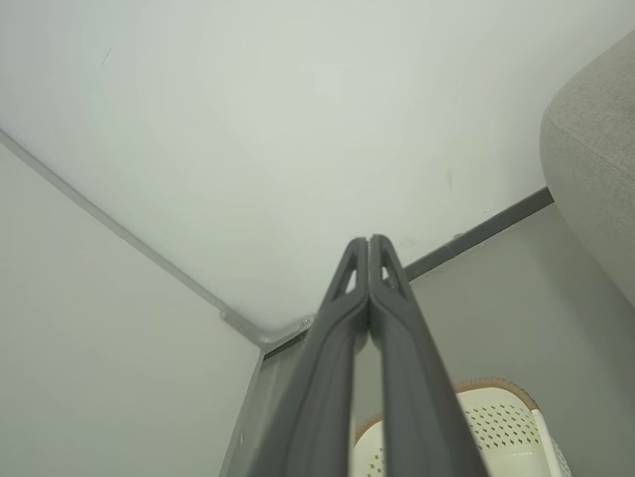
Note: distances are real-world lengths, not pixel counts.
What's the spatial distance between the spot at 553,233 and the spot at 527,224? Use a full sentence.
The actual distance between the spot at 553,233 and the spot at 527,224 is close to 76 millimetres.
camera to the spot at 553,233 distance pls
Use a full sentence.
The spot at 553,233 is at a depth of 712 millimetres.
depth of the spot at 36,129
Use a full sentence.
Relative to the camera, the spot at 36,129 sits at a depth of 873 millimetres.
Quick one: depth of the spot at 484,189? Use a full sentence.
Looking through the camera, the spot at 484,189 is about 793 millimetres away.
